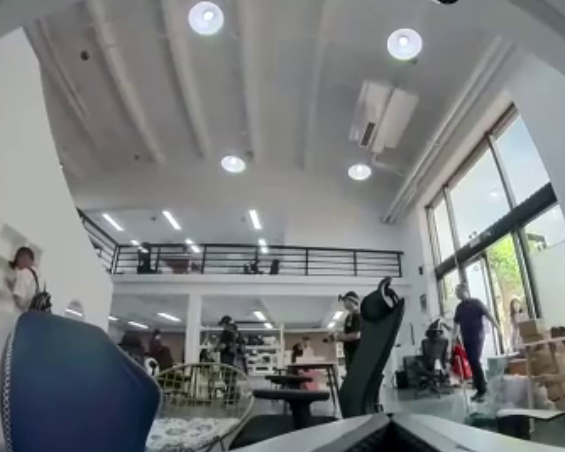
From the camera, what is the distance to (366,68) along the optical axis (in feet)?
13.790

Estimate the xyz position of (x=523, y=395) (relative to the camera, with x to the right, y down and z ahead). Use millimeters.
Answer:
(2037, 1476, 1227)

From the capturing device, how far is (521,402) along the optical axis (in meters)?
1.221

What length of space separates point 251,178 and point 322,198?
1780 mm

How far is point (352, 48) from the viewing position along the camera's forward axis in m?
3.985

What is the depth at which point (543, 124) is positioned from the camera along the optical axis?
6.812ft

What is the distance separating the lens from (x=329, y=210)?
251.27 inches

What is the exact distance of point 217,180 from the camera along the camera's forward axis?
6.626 metres

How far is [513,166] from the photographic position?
2933 mm

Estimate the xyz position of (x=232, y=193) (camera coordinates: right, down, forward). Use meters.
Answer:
(-1.193, -0.769, 6.569)

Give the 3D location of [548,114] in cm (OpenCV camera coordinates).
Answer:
(299.5, -165.4, 198.8)

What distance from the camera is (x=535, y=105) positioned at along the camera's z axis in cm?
221.4

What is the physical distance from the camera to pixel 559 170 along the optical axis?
1824mm
